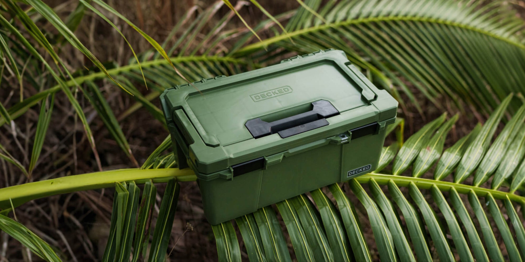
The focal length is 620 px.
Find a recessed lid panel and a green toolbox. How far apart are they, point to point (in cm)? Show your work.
Recessed lid panel: at (271, 97), depth ≈ 136.2 cm
Green toolbox: at (276, 131), depth ≈ 129.0 cm
Offset in the image plane ≈ 7.6 cm
Depth offset = 136.2 - 129.0 = 7.2 cm
Straight-line distance = √(offset in the image plane² + depth offset²) = √(7.6² + 7.2²) = 10.5 cm
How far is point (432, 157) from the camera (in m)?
1.46
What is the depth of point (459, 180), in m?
1.42
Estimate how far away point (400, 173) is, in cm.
143.1
